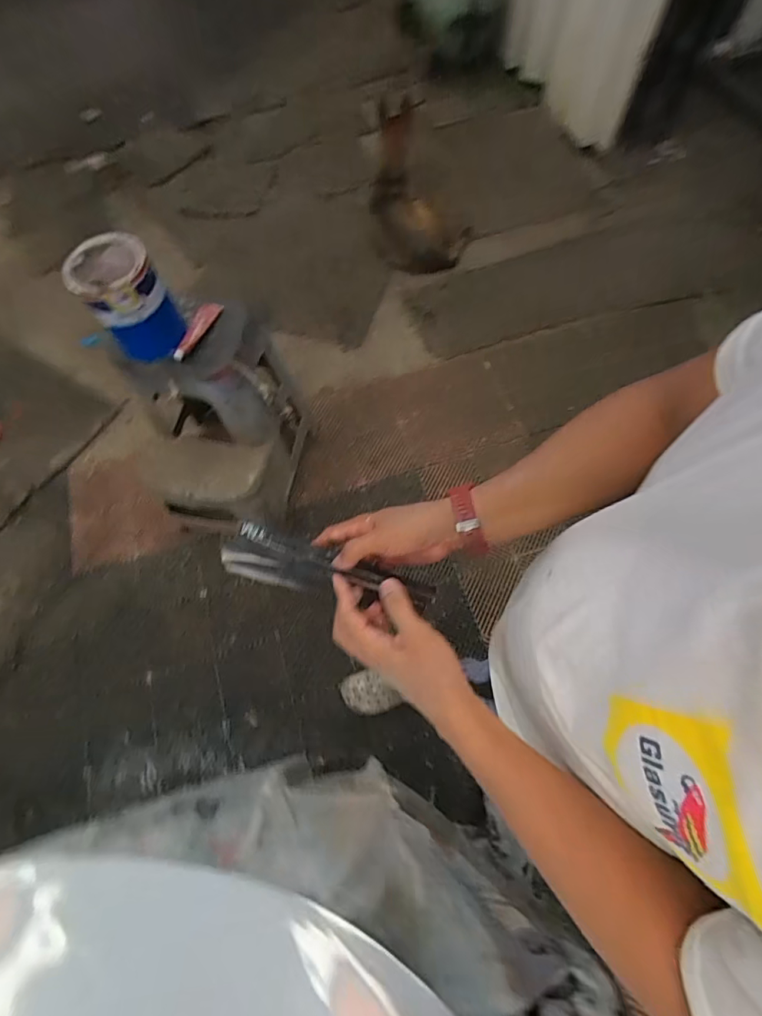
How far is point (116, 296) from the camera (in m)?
0.952
